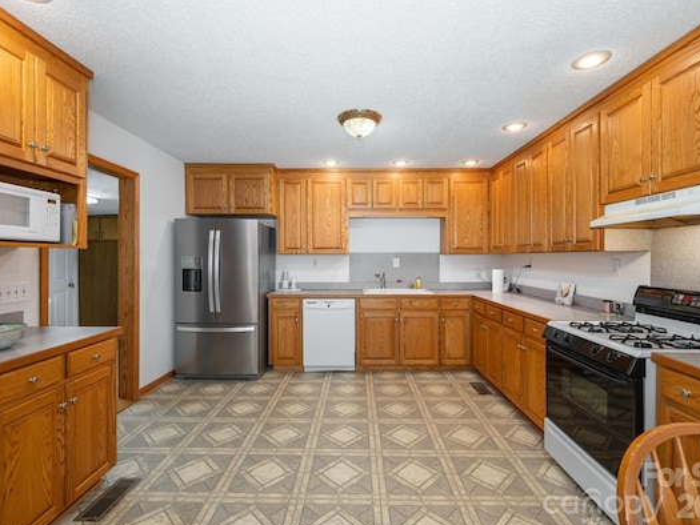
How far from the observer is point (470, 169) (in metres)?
4.10

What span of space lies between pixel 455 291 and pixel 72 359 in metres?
3.80

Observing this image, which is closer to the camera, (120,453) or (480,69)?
(480,69)

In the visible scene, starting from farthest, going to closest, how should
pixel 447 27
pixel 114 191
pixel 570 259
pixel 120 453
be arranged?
pixel 114 191 → pixel 570 259 → pixel 120 453 → pixel 447 27

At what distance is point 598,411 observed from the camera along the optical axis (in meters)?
1.80

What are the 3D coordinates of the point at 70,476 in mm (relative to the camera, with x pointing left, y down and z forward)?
(1399, 1068, 1711)

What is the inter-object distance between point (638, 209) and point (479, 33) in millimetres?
1329

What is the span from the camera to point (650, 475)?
1.51 meters

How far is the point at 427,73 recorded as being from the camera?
1980 millimetres

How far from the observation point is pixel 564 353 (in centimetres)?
206

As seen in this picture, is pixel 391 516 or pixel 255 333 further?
pixel 255 333

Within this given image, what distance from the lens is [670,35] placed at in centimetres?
164

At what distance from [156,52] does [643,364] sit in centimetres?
287

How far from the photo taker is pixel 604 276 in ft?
8.88

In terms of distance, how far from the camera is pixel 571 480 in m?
2.02

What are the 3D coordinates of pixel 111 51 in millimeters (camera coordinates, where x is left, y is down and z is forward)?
(1271, -1128, 1798)

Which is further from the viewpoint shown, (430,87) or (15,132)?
(430,87)

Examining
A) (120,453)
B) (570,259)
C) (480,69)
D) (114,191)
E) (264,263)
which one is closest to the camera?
(480,69)

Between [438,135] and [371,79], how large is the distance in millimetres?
1146

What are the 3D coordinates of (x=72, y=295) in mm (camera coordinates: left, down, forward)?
(4349, 507, 5338)

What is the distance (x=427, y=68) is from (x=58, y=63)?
202cm

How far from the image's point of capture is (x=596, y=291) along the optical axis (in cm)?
279

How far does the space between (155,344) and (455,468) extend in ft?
9.60
